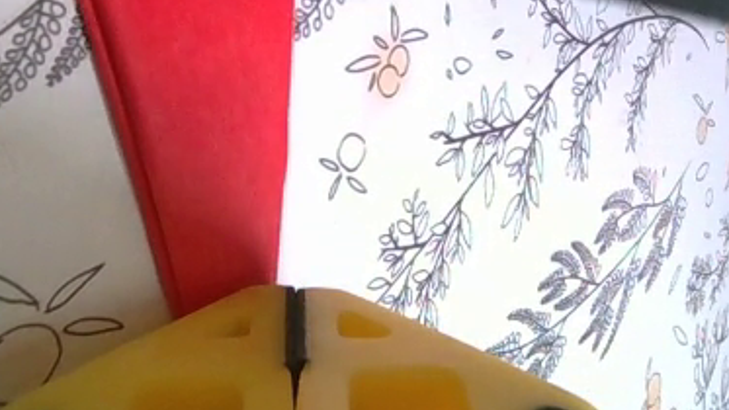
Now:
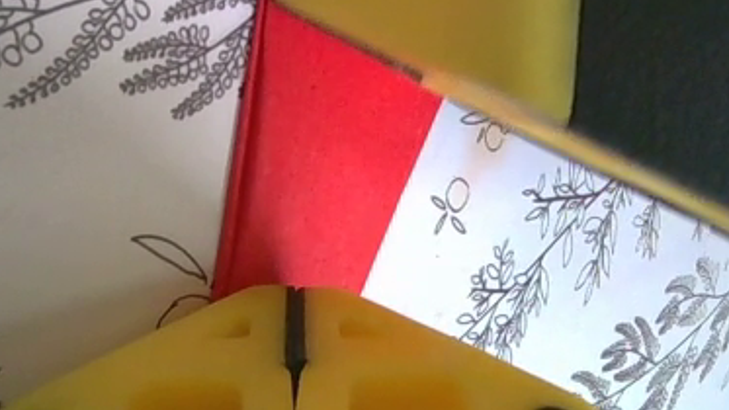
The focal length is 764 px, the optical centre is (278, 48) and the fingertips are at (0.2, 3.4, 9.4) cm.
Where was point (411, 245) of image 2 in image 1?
[304, 215]
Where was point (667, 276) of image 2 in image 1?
[602, 194]
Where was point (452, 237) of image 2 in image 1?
[351, 199]
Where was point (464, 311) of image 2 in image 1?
[375, 275]
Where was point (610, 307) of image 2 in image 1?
[543, 237]
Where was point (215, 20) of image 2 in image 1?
out of view
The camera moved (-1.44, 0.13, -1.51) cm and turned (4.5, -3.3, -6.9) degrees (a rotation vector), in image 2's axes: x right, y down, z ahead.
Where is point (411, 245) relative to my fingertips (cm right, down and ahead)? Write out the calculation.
Match in image 1: (304, 215)
Lens distortion: small
Corrected for the turn = (304, 215) rotated by (-4.5, 3.3, 6.9) degrees = (325, 284)
Parallax in x = 325 - 411 = -86 px
Pixels from centre = 325 - 278 = 47 px
Depth = (focal length * move right - pixels from centre * move ahead) / parallax = (764 * (-1.44) - 47 * (-1.51)) / (-86) = (-1100.16 - (-70.97)) / (-86) = -1029.19 / (-86) = 12.0 cm
Right of the camera = (x - centre x) * depth / focal length = (411 - 278) * 12.0 / 764 = 2.1 cm
Down from the camera = (y - centre y) * depth / focal length = (245 - 48) * 12.0 / 764 = 3.1 cm
Offset = (right, down, depth) - fingertips = (2.1, 3.1, 12.0) - (0.2, 3.4, 9.4) = (1.9, -0.3, 2.6) cm
Between the fingers? no
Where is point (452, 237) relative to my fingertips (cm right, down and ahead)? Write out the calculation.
Match in image 1: (351, 199)
Lens distortion: small
Corrected for the turn = (351, 199) rotated by (-4.5, 3.3, 6.9) degrees = (375, 274)
Parallax in x = 375 - 452 = -77 px
Pixels from centre = 375 - 278 = 97 px
Depth = (focal length * move right - pixels from centre * move ahead) / parallax = (764 * (-1.44) - 97 * (-1.51)) / (-77) = (-1100.16 - (-146.47)) / (-77) = -953.69 / (-77) = 12.4 cm
Right of the camera = (x - centre x) * depth / focal length = (452 - 278) * 12.4 / 764 = 2.8 cm
Down from the camera = (y - centre y) * depth / focal length = (237 - 48) * 12.4 / 764 = 3.1 cm
Offset = (right, down, depth) - fingertips = (2.8, 3.1, 12.4) - (0.2, 3.4, 9.4) = (2.6, -0.3, 3.0) cm
Between the fingers? no
